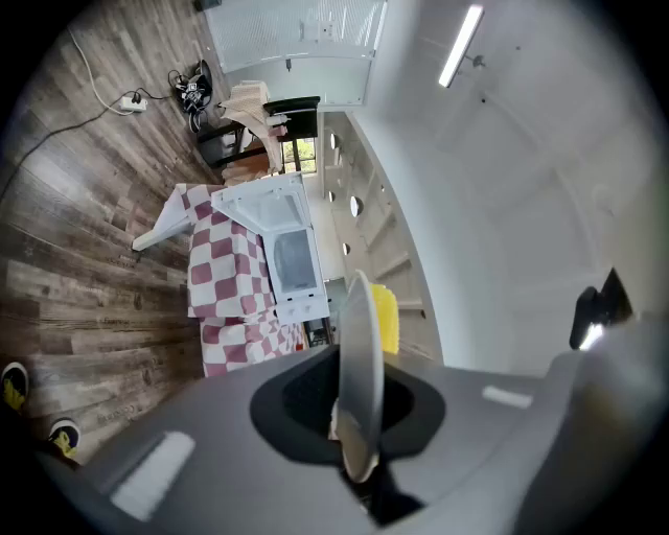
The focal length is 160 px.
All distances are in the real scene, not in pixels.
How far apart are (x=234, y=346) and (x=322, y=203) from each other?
572.3 cm

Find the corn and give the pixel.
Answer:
(388, 318)

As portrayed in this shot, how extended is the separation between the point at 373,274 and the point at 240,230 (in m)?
5.67

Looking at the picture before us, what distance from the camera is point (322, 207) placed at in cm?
551.8

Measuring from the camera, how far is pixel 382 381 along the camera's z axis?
0.07 metres

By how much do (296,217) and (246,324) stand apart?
41.8 cm

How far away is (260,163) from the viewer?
1.51 meters

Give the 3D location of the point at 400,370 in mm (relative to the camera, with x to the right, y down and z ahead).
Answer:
(32, 52, 67)

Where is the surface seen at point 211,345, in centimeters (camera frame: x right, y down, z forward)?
(-40.9, 25.7, 40.4)

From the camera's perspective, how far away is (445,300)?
5.310ft

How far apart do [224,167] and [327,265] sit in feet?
14.59

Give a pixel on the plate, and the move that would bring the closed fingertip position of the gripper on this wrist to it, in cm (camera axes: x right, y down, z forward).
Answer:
(362, 366), offset (0.7, 0.4, -2.9)

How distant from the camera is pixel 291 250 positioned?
727mm

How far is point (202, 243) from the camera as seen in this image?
468 millimetres

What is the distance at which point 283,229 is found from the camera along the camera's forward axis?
66.5cm

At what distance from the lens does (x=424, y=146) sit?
2.21m

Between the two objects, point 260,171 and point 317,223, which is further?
point 317,223

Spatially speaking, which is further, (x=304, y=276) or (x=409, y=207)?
(x=409, y=207)

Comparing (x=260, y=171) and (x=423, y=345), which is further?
(x=423, y=345)
